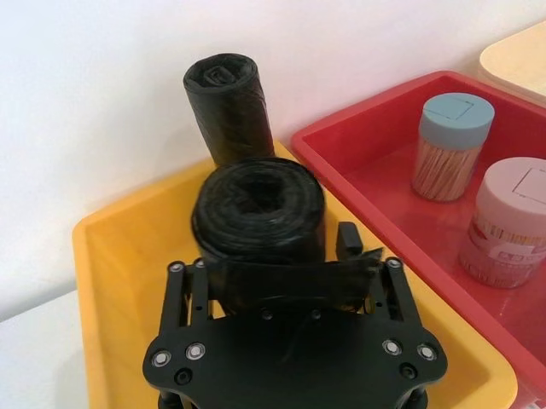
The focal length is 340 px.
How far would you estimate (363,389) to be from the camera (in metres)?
0.091

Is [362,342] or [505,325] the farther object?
[505,325]

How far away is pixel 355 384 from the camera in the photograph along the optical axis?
0.092 m

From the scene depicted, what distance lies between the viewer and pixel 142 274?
0.301 metres

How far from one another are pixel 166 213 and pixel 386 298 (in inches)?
8.24

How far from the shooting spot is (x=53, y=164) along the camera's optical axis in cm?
24.8

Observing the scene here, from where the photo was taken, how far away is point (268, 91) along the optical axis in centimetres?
28.2

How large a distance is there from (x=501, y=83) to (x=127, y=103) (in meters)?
0.313

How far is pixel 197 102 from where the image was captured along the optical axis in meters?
0.183

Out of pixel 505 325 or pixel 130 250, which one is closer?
pixel 505 325

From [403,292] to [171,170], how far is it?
0.223 meters

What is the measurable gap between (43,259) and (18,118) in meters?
0.133

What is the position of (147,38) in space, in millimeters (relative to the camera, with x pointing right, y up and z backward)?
(-84, 112, -223)

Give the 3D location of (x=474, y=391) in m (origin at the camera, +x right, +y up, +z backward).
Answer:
(0.087, -0.080, -0.142)

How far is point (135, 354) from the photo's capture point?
0.226 m

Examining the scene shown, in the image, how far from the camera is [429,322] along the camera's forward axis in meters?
0.169

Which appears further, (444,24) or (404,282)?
(444,24)
